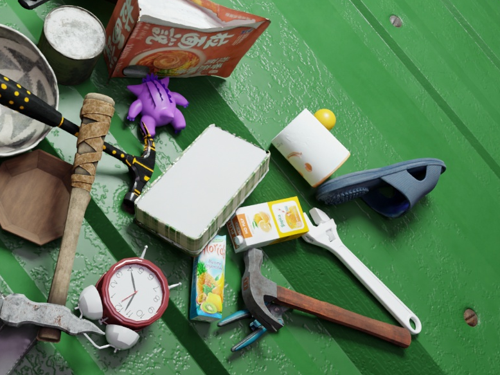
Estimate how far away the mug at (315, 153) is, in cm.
97.1
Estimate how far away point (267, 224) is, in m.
0.884
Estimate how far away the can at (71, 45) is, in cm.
86.7
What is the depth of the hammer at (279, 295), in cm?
88.8
